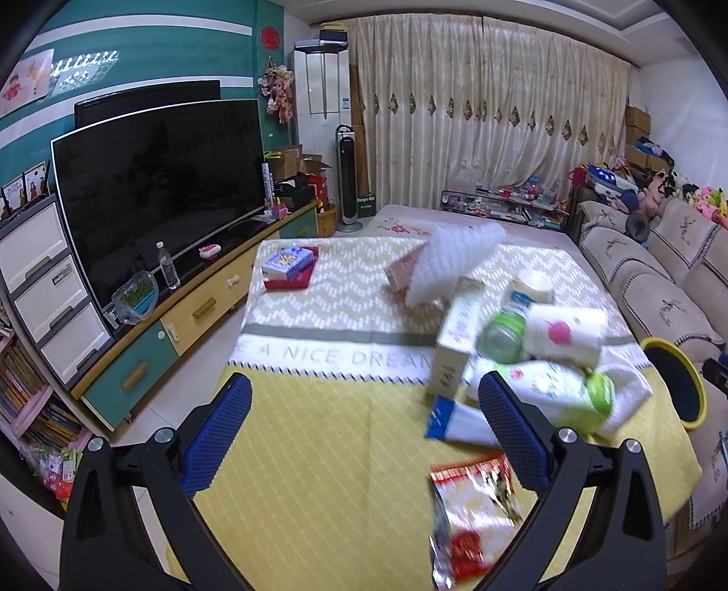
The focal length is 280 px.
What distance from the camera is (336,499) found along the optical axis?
0.174 meters

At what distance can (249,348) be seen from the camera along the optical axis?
311mm

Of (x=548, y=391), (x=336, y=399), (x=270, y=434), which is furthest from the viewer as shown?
(x=336, y=399)

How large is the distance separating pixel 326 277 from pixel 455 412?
286 millimetres

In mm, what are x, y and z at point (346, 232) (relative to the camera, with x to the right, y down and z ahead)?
(-130, -570, 2329)

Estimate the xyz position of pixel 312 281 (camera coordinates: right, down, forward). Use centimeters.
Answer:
(-7.5, -2.9, 42.7)

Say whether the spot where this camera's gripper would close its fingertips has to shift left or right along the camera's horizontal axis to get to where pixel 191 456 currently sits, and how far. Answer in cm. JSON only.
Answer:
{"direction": "left", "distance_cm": 4.6}

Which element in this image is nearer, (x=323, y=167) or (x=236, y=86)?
(x=236, y=86)

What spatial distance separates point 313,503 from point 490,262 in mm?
445

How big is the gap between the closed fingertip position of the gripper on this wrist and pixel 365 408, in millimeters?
134

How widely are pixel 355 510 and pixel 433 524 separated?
0.200 feet

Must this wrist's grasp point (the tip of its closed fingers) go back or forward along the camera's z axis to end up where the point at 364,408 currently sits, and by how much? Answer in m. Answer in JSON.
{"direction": "forward", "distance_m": 0.115}

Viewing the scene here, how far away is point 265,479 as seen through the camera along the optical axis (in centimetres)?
18.5

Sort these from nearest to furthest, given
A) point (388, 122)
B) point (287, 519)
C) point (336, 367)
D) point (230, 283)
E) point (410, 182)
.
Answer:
point (287, 519), point (336, 367), point (230, 283), point (388, 122), point (410, 182)

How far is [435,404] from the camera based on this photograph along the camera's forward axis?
0.231m

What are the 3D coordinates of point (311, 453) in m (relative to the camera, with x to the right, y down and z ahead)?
(-0.042, 0.130, 0.208)

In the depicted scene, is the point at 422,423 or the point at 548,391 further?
the point at 422,423

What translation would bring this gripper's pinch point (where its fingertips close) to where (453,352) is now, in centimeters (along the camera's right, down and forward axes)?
(7.5, 0.8, 8.5)

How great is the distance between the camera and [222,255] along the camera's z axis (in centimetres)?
130.0

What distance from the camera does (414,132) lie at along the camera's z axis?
2351mm

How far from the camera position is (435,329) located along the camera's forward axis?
0.332 metres

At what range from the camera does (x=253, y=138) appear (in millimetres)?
1579

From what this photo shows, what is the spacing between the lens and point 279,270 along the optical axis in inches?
15.96

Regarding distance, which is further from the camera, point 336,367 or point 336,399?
point 336,367

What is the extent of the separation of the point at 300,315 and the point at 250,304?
90mm

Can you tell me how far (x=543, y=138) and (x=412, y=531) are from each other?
3.014 m

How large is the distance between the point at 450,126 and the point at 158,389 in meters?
3.048
